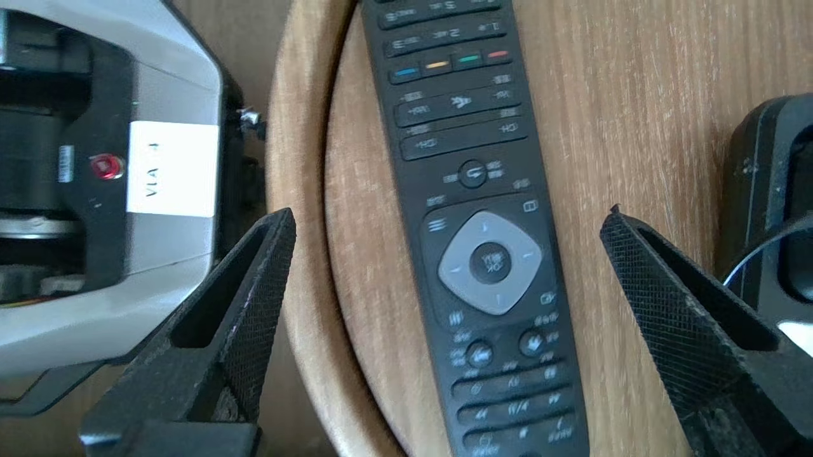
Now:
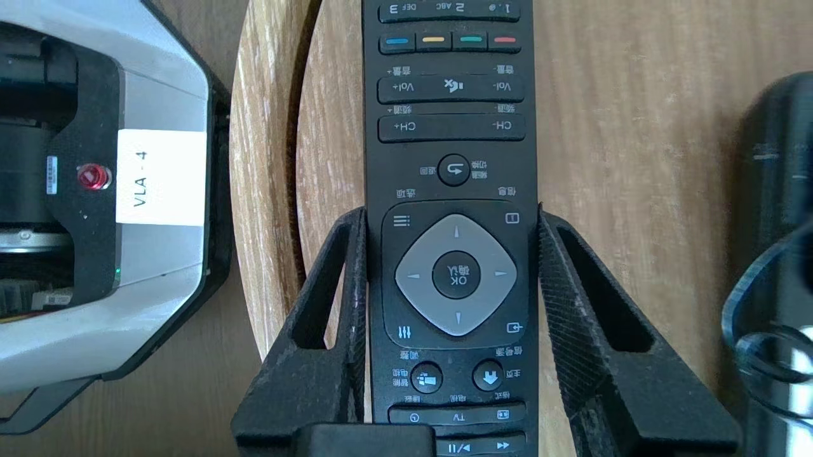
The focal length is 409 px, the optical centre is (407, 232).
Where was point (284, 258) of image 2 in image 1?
[315, 250]
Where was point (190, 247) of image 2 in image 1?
[200, 237]
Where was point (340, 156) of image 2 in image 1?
[368, 158]
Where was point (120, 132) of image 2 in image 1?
[134, 123]
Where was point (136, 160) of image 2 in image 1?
[148, 151]
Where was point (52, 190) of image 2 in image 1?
[65, 178]
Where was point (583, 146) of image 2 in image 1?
[588, 155]
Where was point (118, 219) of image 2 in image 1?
[129, 209]
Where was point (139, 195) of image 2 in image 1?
[150, 185]
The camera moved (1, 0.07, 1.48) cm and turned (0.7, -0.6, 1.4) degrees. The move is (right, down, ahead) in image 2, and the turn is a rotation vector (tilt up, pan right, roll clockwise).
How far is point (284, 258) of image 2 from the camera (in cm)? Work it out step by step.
Same point in image 1: (315, 250)
Lens distortion: small
Corrected for the turn = (315, 250) rotated by (-0.7, 0.6, -1.4) degrees = (320, 257)
Shift in x = 320 − 284 = 36 px
Pixels from centre = 320 − 407 = -87 px
Depth = (focal length × move right − pixels from centre × move ahead) ÷ shift = (409 × 1 − (-87) × 1.48) ÷ 36 = (409 − (-128.76)) ÷ 36 = 537.76 ÷ 36 = 14.9 cm
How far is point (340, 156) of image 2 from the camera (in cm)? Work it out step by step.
Same point in image 1: (368, 158)
Lens distortion: small
Corrected for the turn = (368, 158) rotated by (-0.7, 0.6, -1.4) degrees = (371, 164)
Shift in x = 371 − 340 = 31 px
Pixels from centre = 371 − 407 = -36 px
Depth = (focal length × move right − pixels from centre × move ahead) ÷ shift = (409 × 1 − (-36) × 1.48) ÷ 31 = (409 − (-53.28)) ÷ 31 = 462.28 ÷ 31 = 14.9 cm
